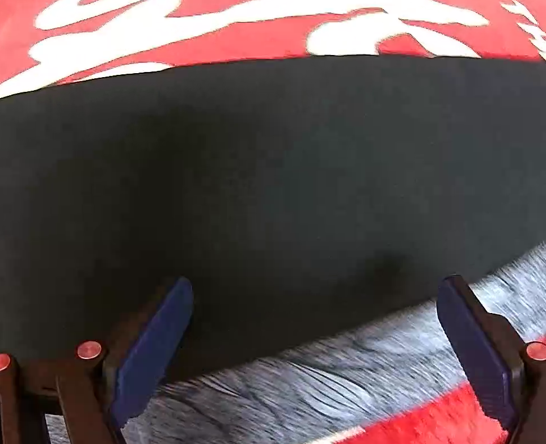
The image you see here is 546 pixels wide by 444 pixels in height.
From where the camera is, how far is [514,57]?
7.69 inches

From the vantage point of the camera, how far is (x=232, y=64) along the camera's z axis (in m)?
0.161

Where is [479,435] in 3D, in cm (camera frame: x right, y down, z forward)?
(11.2, 12.8, 14.9)

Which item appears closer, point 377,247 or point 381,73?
point 377,247

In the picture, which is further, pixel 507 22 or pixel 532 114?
pixel 507 22

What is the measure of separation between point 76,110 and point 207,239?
9.9 centimetres

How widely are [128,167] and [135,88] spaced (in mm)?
43

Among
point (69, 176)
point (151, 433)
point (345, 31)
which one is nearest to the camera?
point (151, 433)

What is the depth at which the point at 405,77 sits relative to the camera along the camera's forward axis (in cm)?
16.3

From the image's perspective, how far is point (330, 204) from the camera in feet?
0.472

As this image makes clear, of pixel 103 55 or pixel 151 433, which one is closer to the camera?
pixel 151 433

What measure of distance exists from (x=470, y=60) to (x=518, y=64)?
45 millimetres

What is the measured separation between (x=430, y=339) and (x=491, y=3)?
287mm

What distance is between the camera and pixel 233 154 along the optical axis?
0.489 feet

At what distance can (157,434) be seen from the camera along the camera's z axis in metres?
0.117

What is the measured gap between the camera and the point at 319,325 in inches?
5.21

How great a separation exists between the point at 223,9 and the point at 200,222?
0.156 meters

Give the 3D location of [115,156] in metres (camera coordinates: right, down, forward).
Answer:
(-0.073, -0.028, 0.148)

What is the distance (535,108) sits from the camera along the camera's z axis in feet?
0.536

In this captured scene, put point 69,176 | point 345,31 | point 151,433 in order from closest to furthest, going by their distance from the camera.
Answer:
point 151,433
point 69,176
point 345,31

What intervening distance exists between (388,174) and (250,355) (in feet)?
0.315

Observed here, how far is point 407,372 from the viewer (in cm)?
13.1

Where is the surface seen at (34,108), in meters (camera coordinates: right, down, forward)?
(-0.134, -0.057, 0.153)
